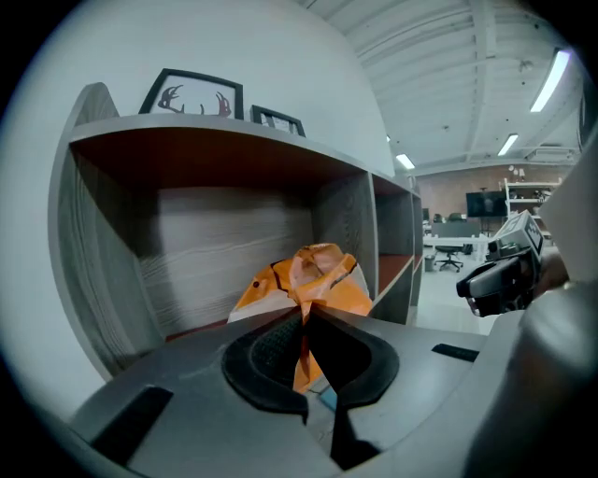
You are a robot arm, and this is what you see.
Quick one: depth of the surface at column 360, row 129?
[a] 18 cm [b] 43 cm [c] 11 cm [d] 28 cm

[b]

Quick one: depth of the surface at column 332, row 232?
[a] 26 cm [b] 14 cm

[a]

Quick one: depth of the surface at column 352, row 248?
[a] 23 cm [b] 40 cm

[a]

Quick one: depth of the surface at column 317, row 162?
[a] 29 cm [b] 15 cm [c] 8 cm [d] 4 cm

[b]

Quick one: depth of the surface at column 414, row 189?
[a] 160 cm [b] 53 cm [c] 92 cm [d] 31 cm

[b]

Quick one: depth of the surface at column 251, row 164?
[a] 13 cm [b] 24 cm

[a]

